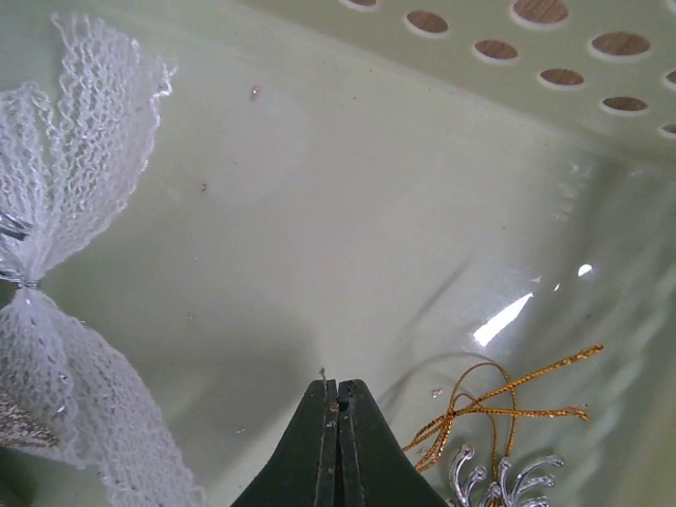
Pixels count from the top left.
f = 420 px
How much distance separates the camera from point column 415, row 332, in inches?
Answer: 4.3
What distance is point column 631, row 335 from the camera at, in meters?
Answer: 0.115
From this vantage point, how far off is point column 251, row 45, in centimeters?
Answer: 9.9
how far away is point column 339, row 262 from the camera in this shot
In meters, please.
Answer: 0.106
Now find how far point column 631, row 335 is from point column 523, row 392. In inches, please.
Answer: 1.4
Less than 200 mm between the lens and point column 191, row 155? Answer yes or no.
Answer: Yes
